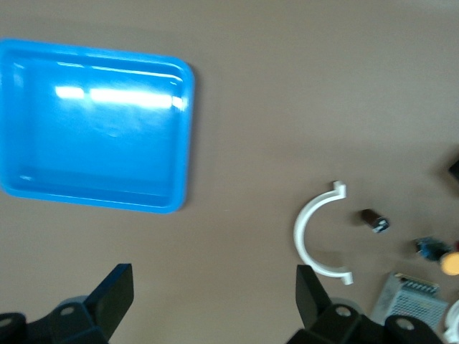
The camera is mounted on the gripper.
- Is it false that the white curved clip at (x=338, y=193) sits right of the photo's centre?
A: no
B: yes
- A
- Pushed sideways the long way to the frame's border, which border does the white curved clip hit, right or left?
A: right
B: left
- B
